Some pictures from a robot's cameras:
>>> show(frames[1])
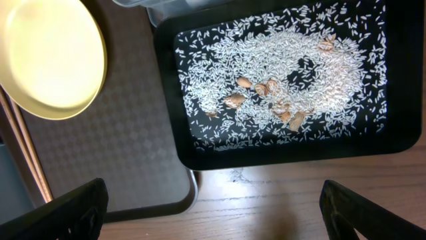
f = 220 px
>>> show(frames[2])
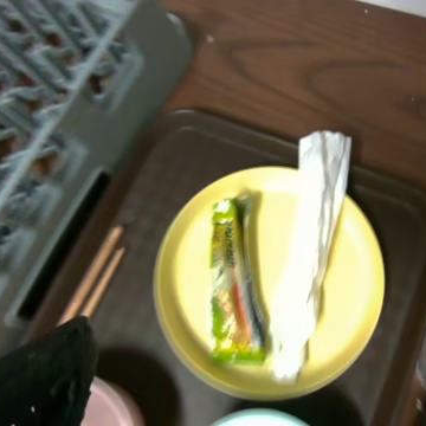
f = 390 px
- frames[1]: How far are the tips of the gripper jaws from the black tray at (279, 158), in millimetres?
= 198
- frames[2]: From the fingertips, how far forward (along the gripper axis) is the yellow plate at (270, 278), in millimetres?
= 202
